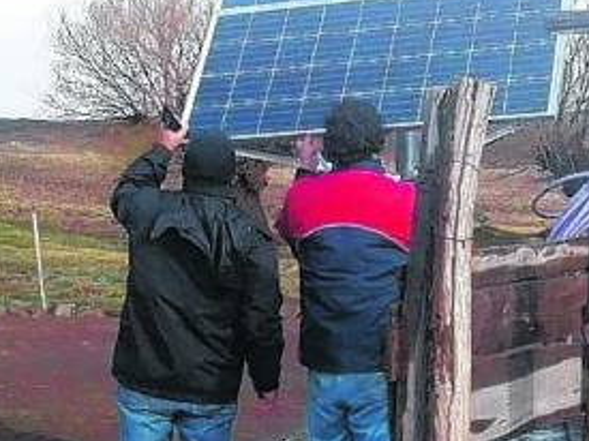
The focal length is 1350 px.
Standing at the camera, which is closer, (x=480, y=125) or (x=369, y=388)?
(x=480, y=125)

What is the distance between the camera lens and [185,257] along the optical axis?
557 centimetres

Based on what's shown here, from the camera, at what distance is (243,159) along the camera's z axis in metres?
9.86

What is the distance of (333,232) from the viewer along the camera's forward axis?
5372 mm

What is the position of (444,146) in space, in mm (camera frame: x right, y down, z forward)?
(467, -230, 4179)

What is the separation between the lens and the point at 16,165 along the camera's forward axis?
4800 centimetres

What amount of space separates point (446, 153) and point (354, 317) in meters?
1.35

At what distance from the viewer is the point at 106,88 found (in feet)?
167

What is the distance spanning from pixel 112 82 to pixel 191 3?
452cm

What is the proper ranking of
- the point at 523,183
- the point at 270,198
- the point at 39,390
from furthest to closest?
the point at 523,183 > the point at 270,198 > the point at 39,390

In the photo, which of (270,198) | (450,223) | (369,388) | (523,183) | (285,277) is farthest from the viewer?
(523,183)

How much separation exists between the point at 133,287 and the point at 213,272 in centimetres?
35

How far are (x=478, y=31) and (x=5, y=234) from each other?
818 inches

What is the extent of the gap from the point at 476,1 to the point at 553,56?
1299 millimetres

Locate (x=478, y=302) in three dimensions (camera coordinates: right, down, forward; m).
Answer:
(0.61, 0.27, 4.44)

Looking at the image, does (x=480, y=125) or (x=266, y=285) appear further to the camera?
(x=266, y=285)

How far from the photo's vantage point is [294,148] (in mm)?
11679

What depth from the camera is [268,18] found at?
12.5 metres

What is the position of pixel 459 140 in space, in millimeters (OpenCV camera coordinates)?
(508, -248, 4135)

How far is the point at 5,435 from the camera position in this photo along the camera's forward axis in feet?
32.9

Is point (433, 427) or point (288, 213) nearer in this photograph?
point (433, 427)

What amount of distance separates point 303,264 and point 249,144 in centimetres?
591

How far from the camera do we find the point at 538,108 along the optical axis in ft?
32.1
